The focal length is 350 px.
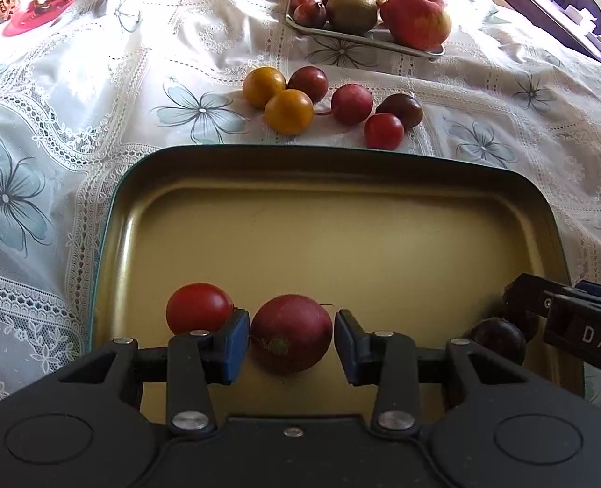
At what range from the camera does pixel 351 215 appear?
233 millimetres

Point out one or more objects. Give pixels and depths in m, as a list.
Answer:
- tray (338, 170): 0.231 m
- red plum (291, 333): 0.143 m
- tomato (197, 308): 0.167 m

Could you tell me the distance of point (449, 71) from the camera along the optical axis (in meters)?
0.348

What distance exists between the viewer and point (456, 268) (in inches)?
9.04

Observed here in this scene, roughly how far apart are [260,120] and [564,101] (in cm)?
41.0

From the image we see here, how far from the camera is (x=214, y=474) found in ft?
0.153

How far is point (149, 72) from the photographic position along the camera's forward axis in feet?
0.822

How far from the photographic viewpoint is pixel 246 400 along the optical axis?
173mm

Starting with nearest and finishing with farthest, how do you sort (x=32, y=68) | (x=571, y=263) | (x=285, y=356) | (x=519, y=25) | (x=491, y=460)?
(x=491, y=460)
(x=285, y=356)
(x=32, y=68)
(x=571, y=263)
(x=519, y=25)

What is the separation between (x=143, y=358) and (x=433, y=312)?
7.11 inches

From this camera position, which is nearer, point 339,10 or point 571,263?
point 571,263

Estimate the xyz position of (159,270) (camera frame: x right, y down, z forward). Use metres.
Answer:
(-0.084, 0.016, 0.195)

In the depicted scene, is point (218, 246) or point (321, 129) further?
point (321, 129)

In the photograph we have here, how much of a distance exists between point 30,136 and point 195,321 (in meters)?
0.167

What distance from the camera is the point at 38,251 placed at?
165 millimetres

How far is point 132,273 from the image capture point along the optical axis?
0.190 m

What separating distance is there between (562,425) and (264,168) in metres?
0.209

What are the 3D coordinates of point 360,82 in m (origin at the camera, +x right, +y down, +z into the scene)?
(0.061, -0.162, 0.322)
